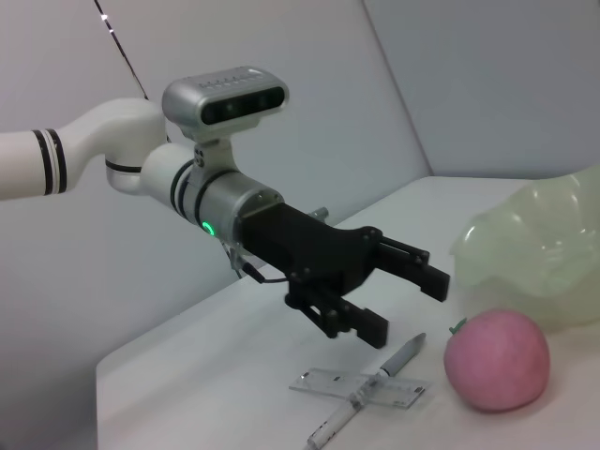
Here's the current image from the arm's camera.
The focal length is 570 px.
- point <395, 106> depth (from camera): 37 inches
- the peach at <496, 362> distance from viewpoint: 14 inches
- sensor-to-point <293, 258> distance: 15 inches
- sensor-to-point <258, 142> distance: 35 inches
